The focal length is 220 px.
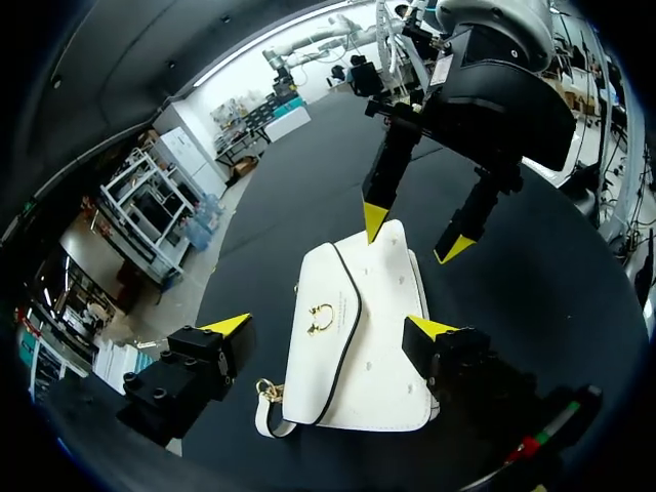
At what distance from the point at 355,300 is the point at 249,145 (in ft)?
18.16

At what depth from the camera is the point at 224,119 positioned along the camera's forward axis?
4.32 meters

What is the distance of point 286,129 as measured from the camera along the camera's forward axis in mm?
1346

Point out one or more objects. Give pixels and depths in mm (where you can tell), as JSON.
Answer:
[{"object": "white handbag", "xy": [358, 359], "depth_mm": 156}, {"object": "gold strap ring", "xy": [270, 388]}]

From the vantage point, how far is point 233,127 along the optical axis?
4.46 meters

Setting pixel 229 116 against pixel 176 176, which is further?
pixel 229 116

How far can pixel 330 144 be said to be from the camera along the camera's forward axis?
0.71 m

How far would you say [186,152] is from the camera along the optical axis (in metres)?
3.68

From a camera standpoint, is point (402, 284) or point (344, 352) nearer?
point (344, 352)

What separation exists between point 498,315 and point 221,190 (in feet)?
17.47

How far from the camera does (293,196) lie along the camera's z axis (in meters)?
0.55

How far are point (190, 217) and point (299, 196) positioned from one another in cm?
321.2

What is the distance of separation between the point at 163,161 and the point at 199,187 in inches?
40.95

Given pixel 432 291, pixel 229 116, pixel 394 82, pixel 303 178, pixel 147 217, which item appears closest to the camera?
pixel 432 291

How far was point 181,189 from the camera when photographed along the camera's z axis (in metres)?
3.52

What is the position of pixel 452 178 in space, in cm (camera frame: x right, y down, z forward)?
(21.3, -11.1, 31.5)

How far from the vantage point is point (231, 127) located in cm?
446.7

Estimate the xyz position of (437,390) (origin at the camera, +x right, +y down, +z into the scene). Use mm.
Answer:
(46, 62, 68)
